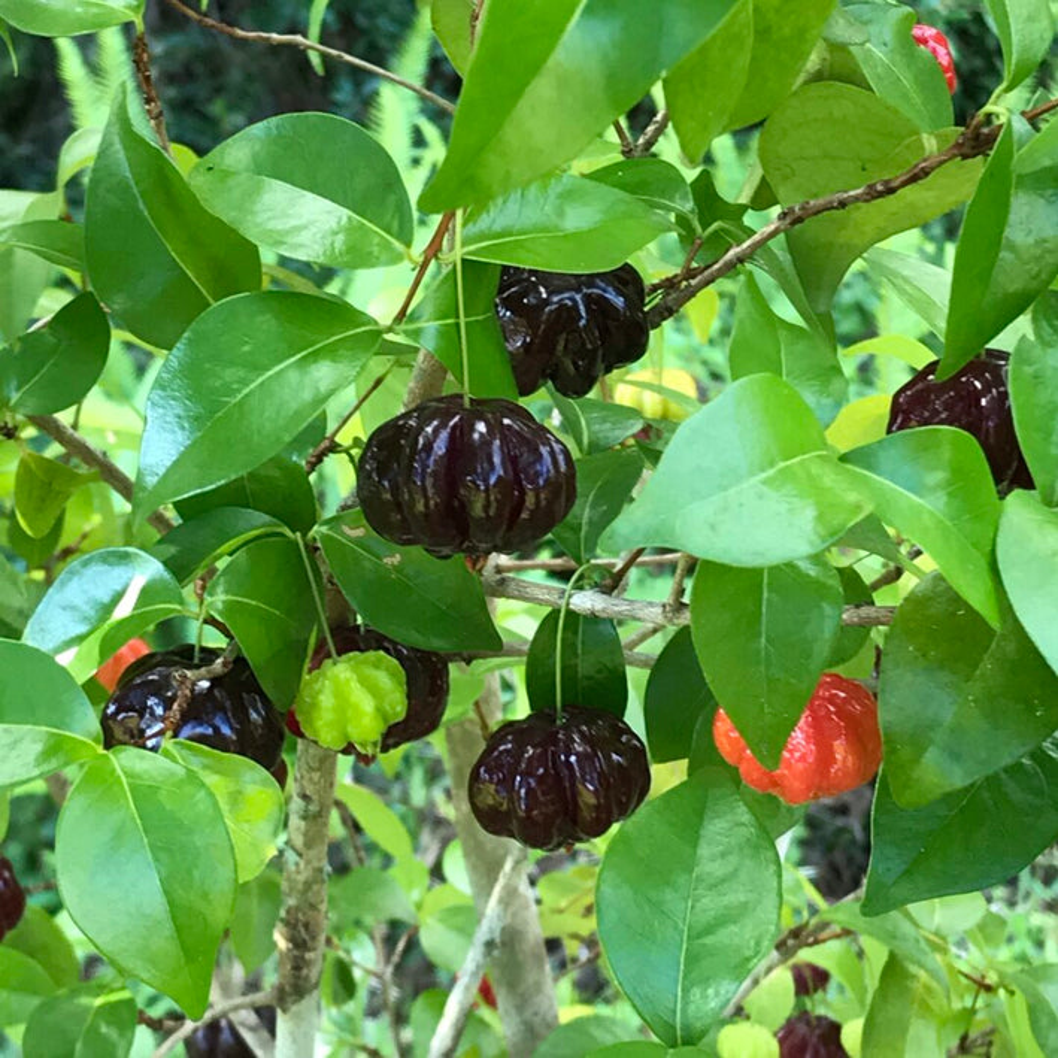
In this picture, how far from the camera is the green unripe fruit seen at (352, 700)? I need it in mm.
about 282 mm
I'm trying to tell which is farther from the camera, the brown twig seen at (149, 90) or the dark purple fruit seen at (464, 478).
the brown twig
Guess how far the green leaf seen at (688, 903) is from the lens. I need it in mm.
about 268 mm
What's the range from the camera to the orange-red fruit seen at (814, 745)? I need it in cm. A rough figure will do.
about 30 cm
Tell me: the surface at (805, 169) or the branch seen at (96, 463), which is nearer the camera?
the surface at (805, 169)
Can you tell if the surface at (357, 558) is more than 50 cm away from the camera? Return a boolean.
false
